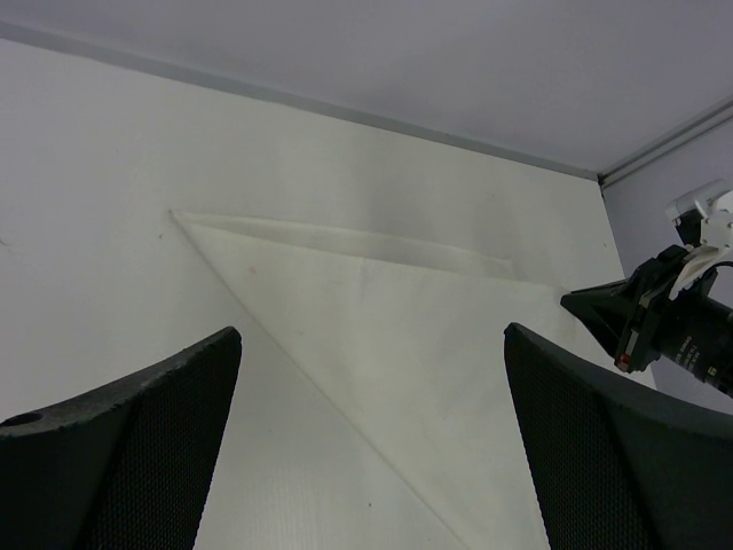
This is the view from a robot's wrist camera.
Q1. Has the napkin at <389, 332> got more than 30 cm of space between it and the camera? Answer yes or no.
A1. yes

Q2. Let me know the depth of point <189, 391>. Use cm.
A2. approximately 10.9 cm

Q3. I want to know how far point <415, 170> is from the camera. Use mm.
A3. approximately 671 mm

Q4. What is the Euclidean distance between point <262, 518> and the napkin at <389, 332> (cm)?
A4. approximately 24.3 cm

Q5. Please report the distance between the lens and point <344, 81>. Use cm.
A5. approximately 60.9 cm

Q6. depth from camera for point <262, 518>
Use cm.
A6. approximately 42.8 cm

